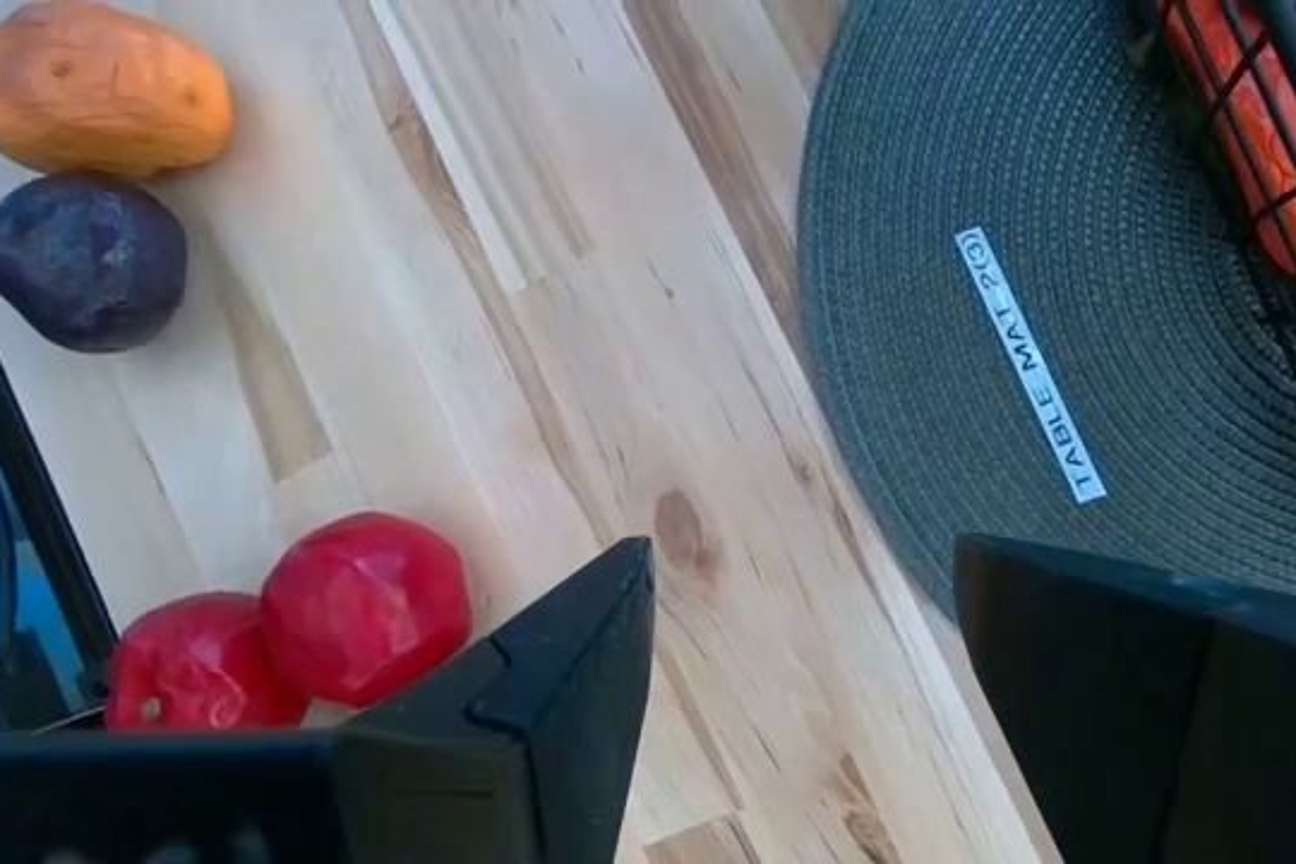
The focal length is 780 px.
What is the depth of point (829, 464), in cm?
27.4
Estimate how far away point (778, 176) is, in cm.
27.4
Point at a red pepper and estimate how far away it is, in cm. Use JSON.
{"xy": [368, 608], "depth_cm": 25.2}
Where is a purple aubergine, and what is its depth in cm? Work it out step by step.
Location: (80, 241)
Opposite edges: (29, 320), (148, 194)
Size in pixels = sqrt((148 - 29)^2 + (320 - 194)^2) = 173 px
True size ≈ 6.1 cm
Distance = focal length * true size / size in pixels = 780 * 6.1 / 173 = 27.5 cm
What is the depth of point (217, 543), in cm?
32.0
